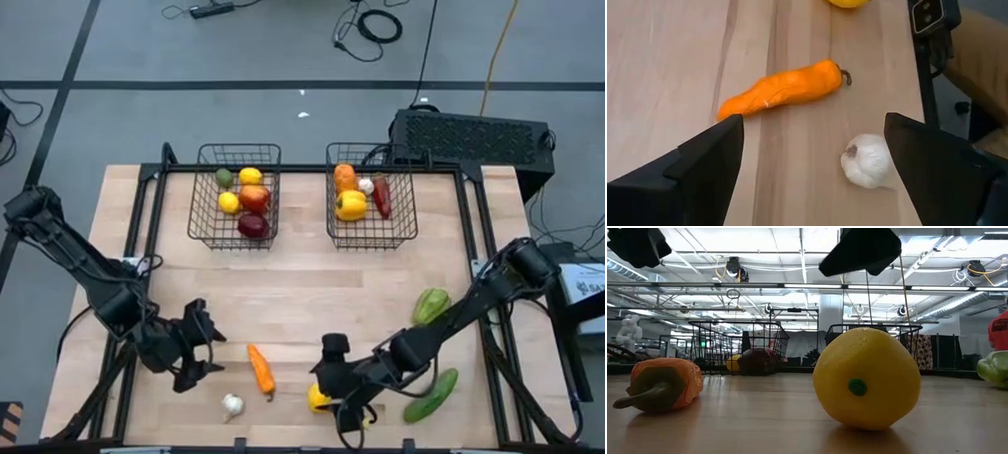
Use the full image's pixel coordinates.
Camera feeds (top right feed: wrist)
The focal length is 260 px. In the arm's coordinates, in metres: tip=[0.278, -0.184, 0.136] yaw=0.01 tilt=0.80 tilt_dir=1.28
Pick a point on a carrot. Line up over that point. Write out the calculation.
Carrot: at (782, 88)
Going straight down, the gripper lands at: (754, 164)
Error right in the image ≈ 0.018 m
Error up in the image ≈ 0.063 m
Image right, in the arm's axes = (cos(yaw), sin(yaw)) = (cos(0.01), sin(0.01)) = (1.000, 0.010)
Image up, in the arm's axes = (-sin(yaw), cos(yaw)) = (-0.010, 1.000)
Move = error right * image right + error up * image up = 0.018 * (1.000, 0.010) + 0.063 * (-0.010, 1.000) = (0.017, 0.063) m
Goal = tip + move = (0.278, -0.184) + (0.017, 0.063) = (0.295, -0.121) m
Length of the move = sqrt(0.017^2 + 0.063^2) = 0.065 m
Already lined up (within 0.02 m)? 0.065 >= 0.02, so no
